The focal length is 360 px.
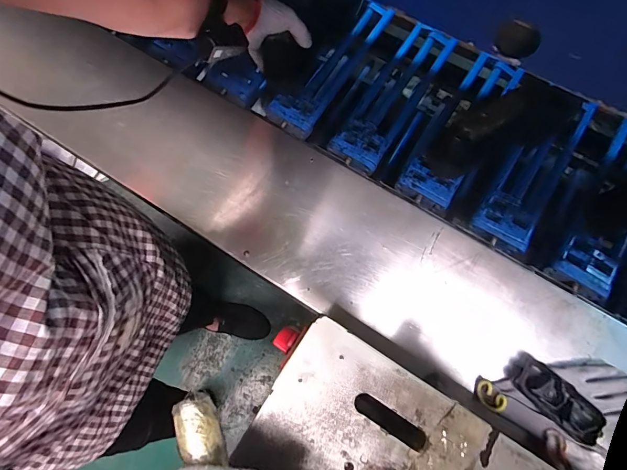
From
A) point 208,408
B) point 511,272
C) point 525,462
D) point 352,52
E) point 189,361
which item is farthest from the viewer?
point 189,361

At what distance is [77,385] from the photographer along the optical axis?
1.110ft

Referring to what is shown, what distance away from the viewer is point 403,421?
363 mm

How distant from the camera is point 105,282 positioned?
0.34m

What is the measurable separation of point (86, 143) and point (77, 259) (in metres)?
0.40

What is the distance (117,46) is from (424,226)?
25.57 inches

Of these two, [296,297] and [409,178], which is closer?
[296,297]

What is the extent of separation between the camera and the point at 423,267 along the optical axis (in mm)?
557

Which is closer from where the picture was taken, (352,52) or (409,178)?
(409,178)

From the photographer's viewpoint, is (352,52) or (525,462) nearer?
(525,462)

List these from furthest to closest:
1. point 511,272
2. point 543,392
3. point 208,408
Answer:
point 511,272
point 543,392
point 208,408

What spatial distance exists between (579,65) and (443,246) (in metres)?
0.35

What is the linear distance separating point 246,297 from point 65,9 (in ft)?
3.40

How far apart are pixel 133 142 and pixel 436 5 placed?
1.871ft

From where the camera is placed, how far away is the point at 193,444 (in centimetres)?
29.3

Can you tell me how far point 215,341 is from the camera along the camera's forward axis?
1223mm

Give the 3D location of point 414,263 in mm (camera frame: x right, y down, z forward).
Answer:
(156, 44, 558)

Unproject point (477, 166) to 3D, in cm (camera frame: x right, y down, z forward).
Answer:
(35.9, -14.9, 78.6)

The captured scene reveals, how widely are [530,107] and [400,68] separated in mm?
470

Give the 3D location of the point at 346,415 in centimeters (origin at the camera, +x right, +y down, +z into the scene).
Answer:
(3.3, 18.2, 36.3)

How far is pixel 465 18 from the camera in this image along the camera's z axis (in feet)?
0.81

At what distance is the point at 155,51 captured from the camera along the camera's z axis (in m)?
0.71

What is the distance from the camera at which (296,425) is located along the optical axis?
0.36 m
